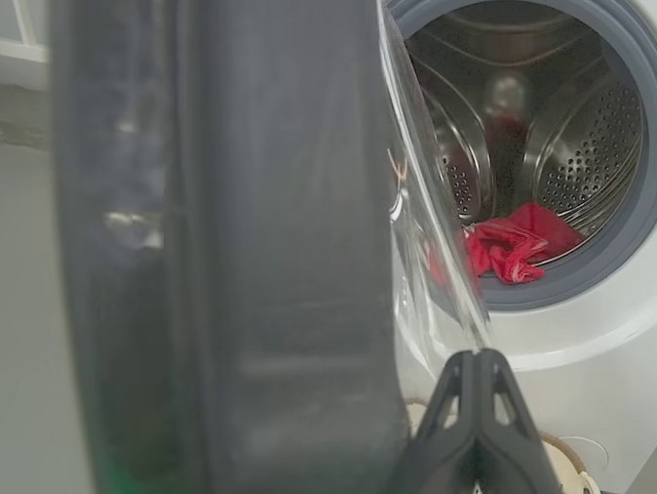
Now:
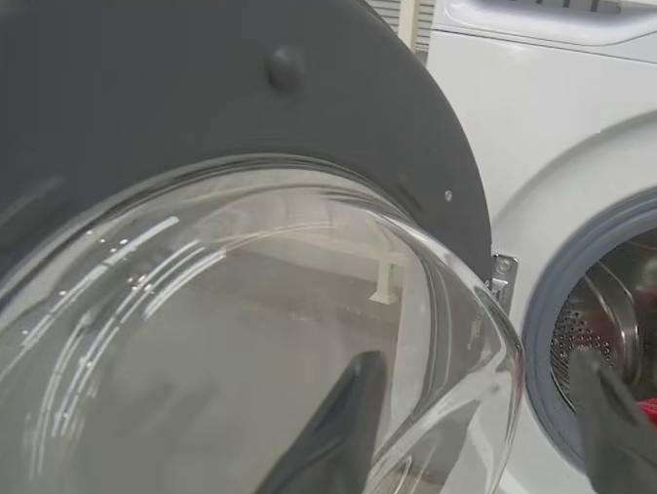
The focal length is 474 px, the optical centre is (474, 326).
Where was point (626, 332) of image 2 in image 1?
[478, 160]
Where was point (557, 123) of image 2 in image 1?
out of view
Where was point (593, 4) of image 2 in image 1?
out of view
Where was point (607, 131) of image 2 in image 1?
out of view
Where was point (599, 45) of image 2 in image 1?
out of view
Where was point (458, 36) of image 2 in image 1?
out of view
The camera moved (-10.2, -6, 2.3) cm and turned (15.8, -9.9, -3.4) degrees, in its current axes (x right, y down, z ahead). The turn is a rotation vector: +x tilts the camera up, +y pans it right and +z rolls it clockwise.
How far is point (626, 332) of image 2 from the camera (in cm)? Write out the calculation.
Same point in image 1: (478, 160)
Lens distortion: small
Without the rotation = (478, 160) rotated by (-15.8, 9.9, 3.4) degrees = (565, 299)
Shift in x = 565 - 626 = -61 px
Pixels from centre = 565 - 474 = 91 px
Depth = (focal length * move right - pixels from centre * move ahead) / shift = (474 * (-10.2) - 91 * 2.3) / (-61) = (-4834.8 - 209.3) / (-61) = -5044.1 / (-61) = 82.7 cm
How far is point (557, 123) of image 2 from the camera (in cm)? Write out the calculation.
Same point in image 1: out of view, so can't triangulate
Depth by eye ≈ 40.9 cm
